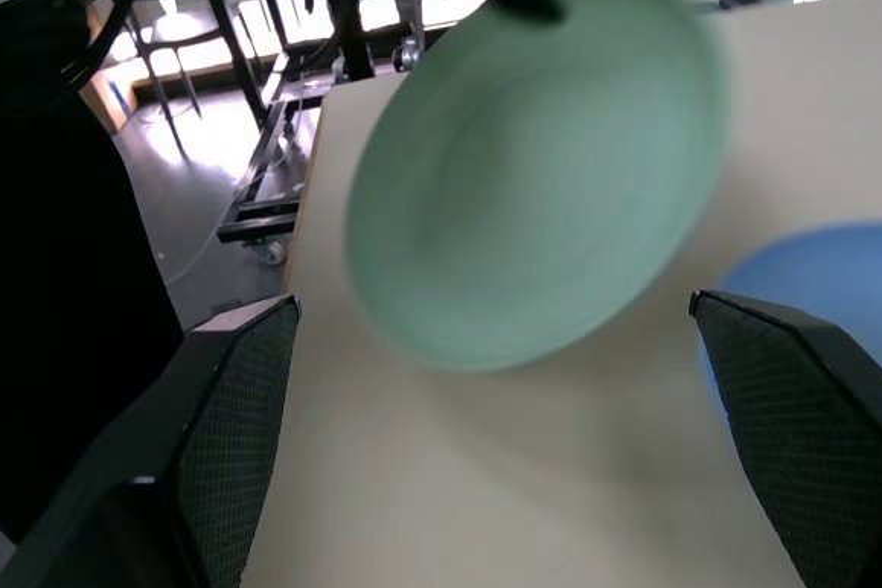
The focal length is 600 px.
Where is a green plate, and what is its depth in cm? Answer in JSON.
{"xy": [538, 171], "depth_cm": 28.3}
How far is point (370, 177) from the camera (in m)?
0.306
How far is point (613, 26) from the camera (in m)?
0.263
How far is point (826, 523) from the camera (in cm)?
7.0
